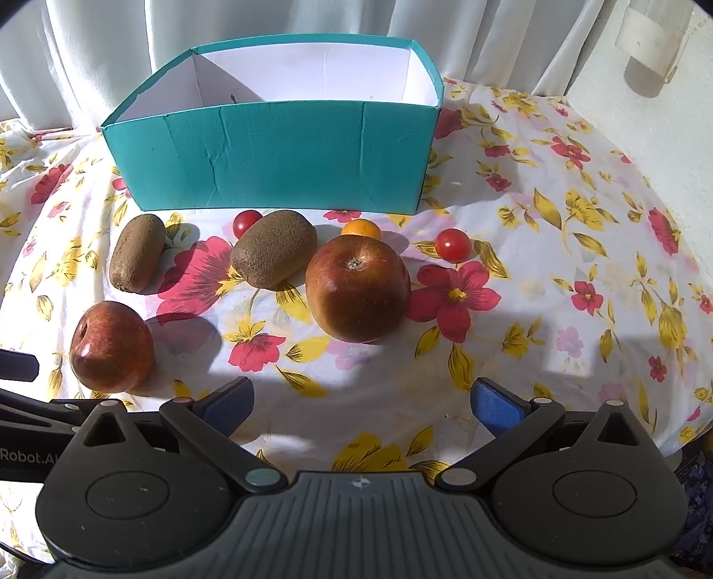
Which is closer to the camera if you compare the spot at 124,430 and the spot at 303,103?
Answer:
the spot at 124,430
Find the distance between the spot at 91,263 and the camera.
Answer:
about 9.5 inches
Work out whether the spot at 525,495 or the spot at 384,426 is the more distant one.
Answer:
the spot at 384,426
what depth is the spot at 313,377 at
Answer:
about 8.5 inches
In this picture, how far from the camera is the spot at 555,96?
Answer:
about 19.4 inches
